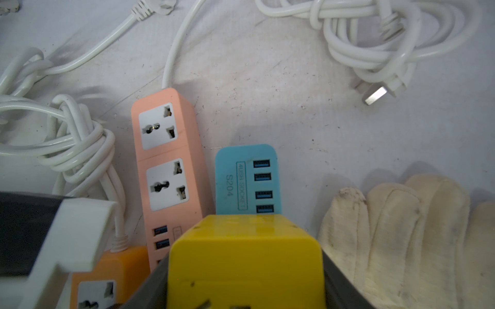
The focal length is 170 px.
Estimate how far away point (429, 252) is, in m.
0.12
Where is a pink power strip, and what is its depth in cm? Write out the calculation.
Pixel: (166, 160)
Edges: (139, 182), (207, 173)
Size in the image = sqrt((207 - 139)^2 + (182 - 173)^2) = 69 px
True size: about 5.8 cm
Distance = focal length * true size / size in the image = 170 * 5.8 / 69 = 14.3 cm
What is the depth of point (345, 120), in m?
0.16
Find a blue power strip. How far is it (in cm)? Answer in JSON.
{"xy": [246, 179], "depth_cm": 13.4}
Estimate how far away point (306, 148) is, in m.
0.16
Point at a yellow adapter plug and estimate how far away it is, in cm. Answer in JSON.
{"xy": [246, 240], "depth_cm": 6.5}
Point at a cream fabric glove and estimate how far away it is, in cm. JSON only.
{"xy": [401, 227], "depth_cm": 12.7}
